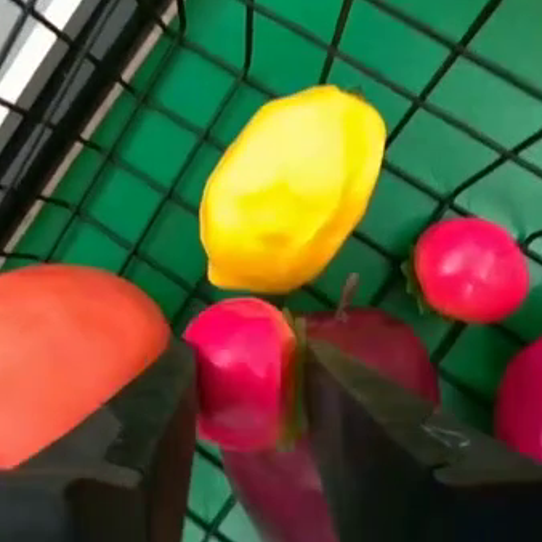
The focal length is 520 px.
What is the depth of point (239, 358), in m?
0.10
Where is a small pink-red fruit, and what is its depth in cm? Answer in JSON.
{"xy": [234, 368], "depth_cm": 10.0}
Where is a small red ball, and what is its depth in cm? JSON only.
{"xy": [470, 266], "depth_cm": 14.9}
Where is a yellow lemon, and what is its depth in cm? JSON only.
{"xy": [294, 188], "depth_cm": 14.1}
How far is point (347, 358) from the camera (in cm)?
9.5
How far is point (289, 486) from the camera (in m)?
0.13
